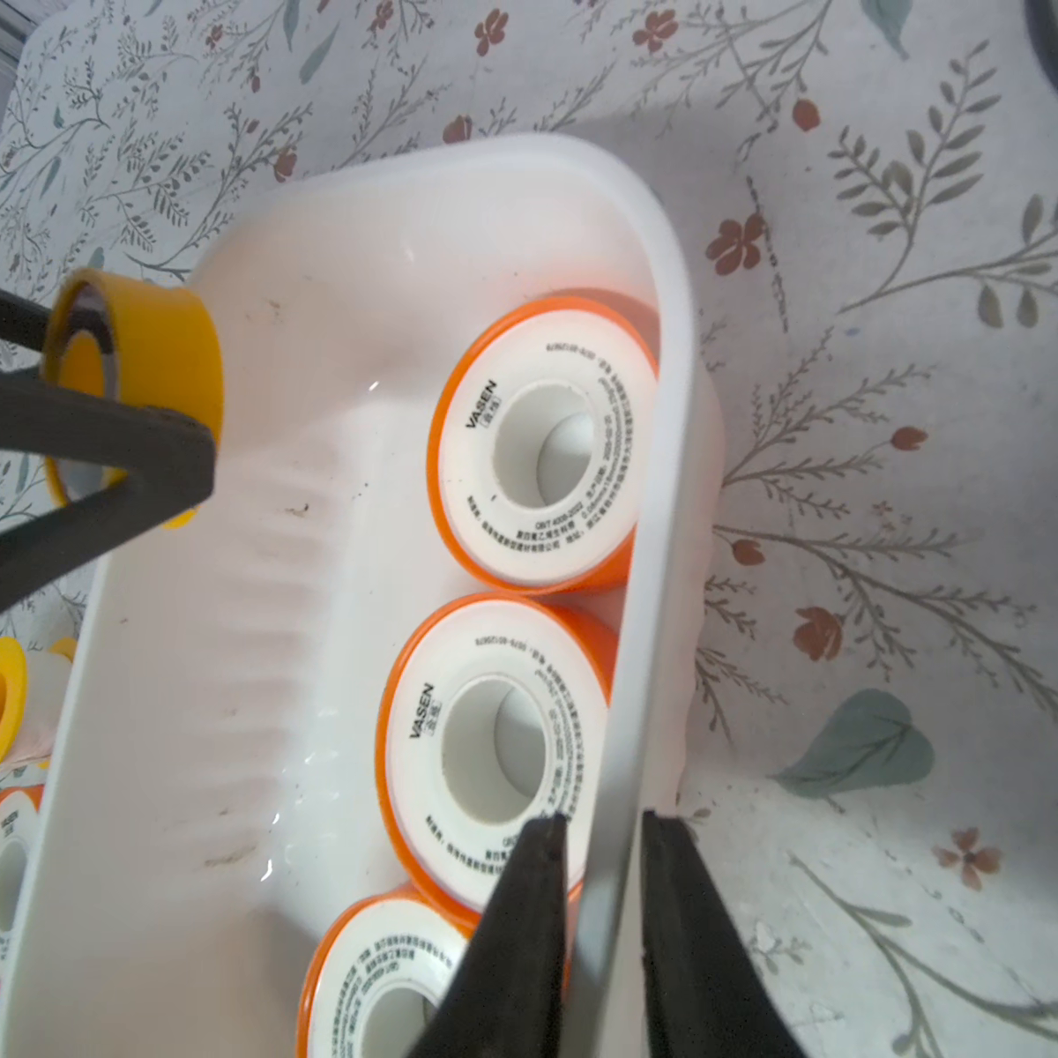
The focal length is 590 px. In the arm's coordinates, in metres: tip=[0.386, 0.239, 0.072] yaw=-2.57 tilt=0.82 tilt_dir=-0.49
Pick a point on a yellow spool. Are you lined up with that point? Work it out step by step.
Yellow spool: pixel (153, 358)
Spot straight below the gripper: (605, 855)
Error right in the picture ≈ -0.085 m
Error up in the picture ≈ 0.083 m
Picture right, in the arm's axes = (cos(yaw), sin(yaw)) = (cos(-2.57), sin(-2.57)) = (-0.841, -0.541)
Picture up, in the arm's axes = (-sin(yaw), cos(yaw)) = (0.541, -0.841)
Move = error right * picture right + error up * picture up = -0.085 * (-0.841, -0.541) + 0.083 * (0.541, -0.841) = (0.116, -0.024) m
Goal = tip + move = (0.386, 0.239) + (0.116, -0.024) = (0.502, 0.215) m
Length of the move = sqrt(0.116^2 + (-0.024)^2) = 0.118 m
Lined up (within 0.02 m)? 0.118 >= 0.02, so no
